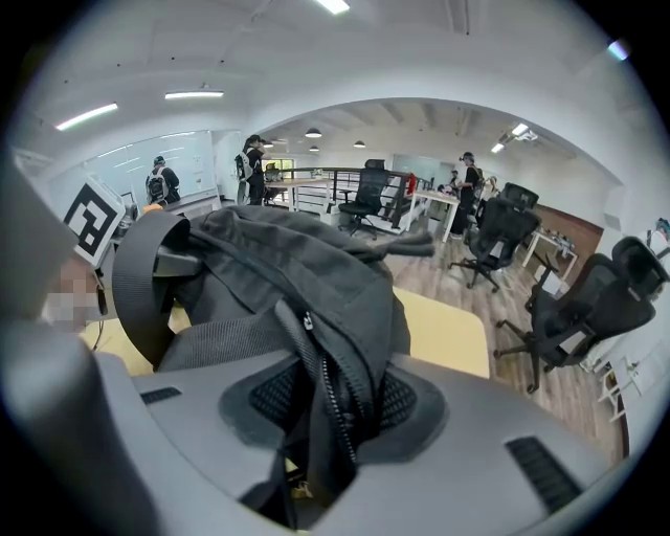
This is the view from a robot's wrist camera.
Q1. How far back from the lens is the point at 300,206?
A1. roughly 3.70 m

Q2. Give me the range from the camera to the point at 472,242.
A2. roughly 1.35 m

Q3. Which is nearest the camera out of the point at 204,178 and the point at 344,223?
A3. the point at 344,223

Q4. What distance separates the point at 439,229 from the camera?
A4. roughly 3.05 m

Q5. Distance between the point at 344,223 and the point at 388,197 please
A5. roughly 0.86 m

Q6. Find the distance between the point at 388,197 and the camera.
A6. roughly 2.34 m

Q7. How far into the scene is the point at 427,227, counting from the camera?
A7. roughly 3.10 m

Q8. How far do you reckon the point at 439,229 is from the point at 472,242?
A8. roughly 1.97 m

